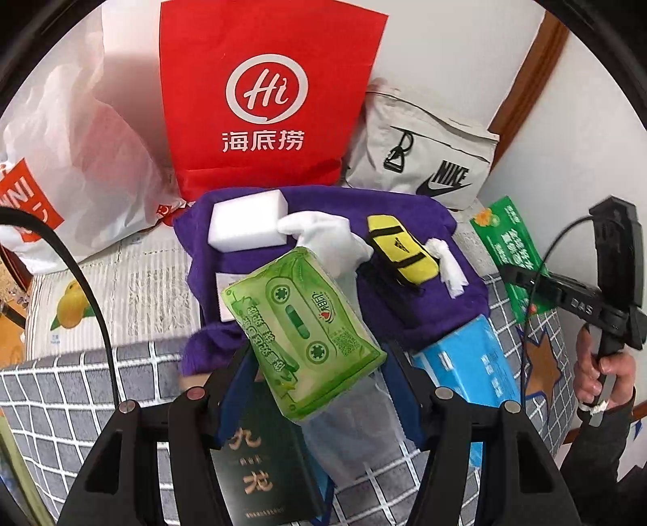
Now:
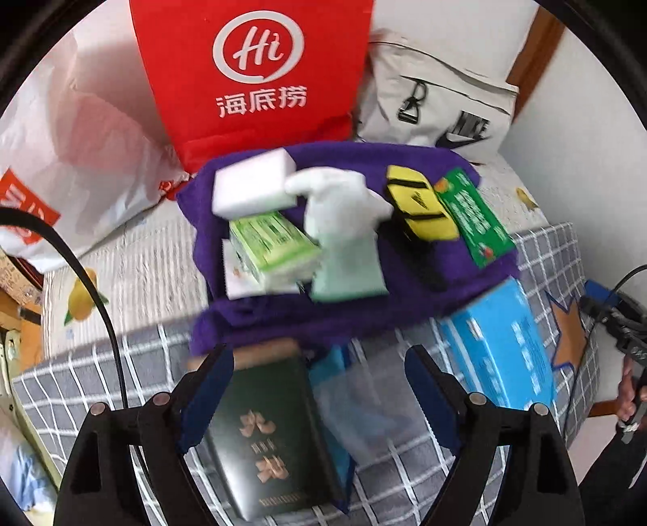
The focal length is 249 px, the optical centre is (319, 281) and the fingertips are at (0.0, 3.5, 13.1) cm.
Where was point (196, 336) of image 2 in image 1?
[188, 355]
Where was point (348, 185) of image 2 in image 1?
[335, 229]
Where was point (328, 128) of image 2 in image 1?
[319, 171]
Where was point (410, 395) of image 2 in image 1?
[384, 419]
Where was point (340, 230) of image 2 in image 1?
[325, 269]
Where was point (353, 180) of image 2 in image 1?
[339, 225]
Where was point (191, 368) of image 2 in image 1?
[184, 384]
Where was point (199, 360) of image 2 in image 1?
[192, 377]
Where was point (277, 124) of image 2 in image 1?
[273, 163]
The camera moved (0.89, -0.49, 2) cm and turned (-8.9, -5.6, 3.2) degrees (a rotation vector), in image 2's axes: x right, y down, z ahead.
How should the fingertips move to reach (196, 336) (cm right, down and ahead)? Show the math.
In image 1: (188, 355)
Lens distortion: too large to triangulate
Depth ≈ 16.1 cm
Right of the camera ≈ -8.8 cm
Down from the camera ≈ 4.0 cm
Offset = (right, down, depth) − fingertips = (-8.8, 4.0, 16.1) − (0.0, 3.5, 13.1) = (-8.8, 0.5, 3.0) cm
Between the fingers? no
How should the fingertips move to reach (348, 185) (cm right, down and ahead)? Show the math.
In image 1: (335, 229)
Lens distortion: small
Without the rotation = (335, 229) rotated by (8.9, 5.6, -3.2) degrees = (357, 185)
Disparity in x = 357 − 348 = 9 px, too small to triangulate
Depth ≈ 19.6 cm
Right of the camera ≈ 2.5 cm
Down from the camera ≈ -8.0 cm
Offset = (right, down, depth) − fingertips = (2.5, -8.0, 19.6) − (0.0, 3.5, 13.1) = (2.5, -11.5, 6.5) cm
Between the fingers? no
